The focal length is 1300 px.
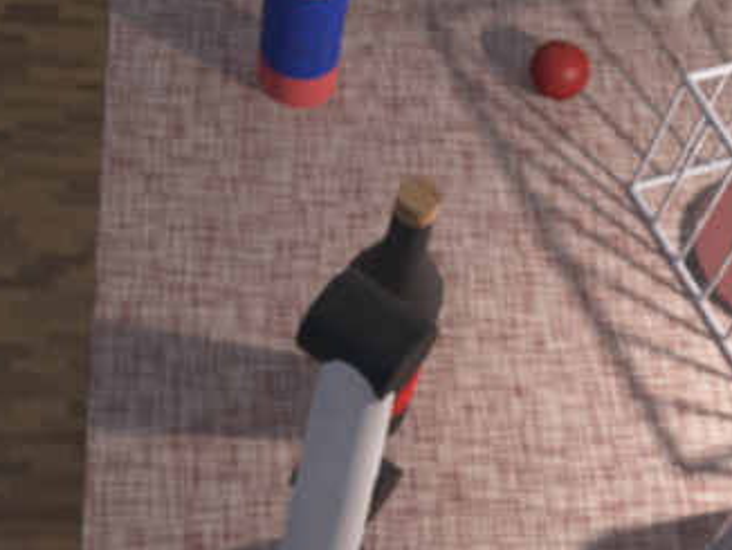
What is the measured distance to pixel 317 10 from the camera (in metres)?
1.194

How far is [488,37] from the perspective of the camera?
4.570 feet

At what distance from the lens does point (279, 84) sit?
1.280 metres

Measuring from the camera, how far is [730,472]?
44.79 inches

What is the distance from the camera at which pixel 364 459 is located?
67.6 cm

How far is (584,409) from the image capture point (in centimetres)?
115.5

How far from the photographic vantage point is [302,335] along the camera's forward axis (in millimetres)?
685
